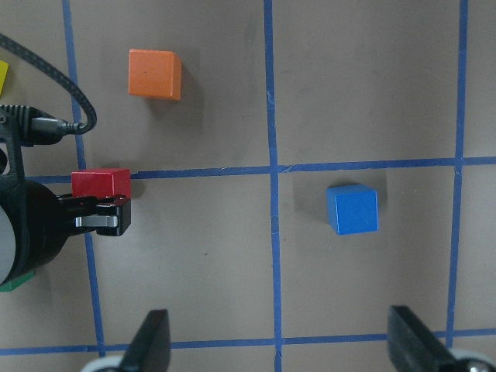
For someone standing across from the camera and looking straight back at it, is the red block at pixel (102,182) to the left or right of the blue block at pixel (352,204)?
Right
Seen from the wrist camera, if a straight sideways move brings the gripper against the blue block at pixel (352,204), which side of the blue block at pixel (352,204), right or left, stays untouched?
Right
